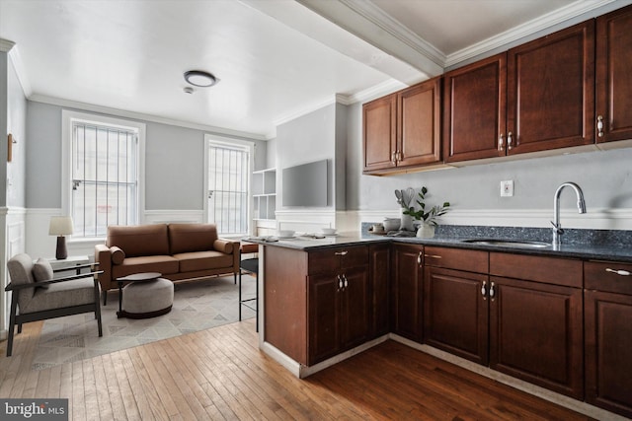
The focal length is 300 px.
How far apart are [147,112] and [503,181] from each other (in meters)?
5.14

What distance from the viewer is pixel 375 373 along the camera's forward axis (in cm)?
221

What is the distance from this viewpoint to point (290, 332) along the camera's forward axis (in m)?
2.25

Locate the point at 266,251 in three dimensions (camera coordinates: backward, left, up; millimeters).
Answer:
(-2490, 408, -339)

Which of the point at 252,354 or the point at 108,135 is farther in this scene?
the point at 108,135

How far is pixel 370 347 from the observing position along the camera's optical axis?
259 cm

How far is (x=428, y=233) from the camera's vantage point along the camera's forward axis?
9.38 feet

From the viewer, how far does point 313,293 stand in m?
2.13

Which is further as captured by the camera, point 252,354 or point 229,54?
point 229,54

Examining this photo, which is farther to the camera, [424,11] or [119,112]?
[119,112]

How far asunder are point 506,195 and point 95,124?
5676 mm

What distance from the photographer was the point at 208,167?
19.3ft

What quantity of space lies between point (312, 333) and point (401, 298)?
0.92m

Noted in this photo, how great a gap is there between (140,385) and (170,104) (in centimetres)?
384

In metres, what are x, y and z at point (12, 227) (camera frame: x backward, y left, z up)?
(-3.22, 3.22, -0.18)

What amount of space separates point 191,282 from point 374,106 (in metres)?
3.80

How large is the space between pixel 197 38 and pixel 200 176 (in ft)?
10.9

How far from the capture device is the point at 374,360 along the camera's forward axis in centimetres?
239

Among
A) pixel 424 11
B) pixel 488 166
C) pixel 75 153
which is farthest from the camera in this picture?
pixel 75 153

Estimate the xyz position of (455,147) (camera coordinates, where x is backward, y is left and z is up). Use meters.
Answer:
(-2.63, -1.21, 0.55)

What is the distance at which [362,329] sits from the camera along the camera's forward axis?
8.18ft

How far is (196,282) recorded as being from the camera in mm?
4840

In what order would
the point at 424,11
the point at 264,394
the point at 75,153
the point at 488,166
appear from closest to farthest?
the point at 264,394, the point at 424,11, the point at 488,166, the point at 75,153
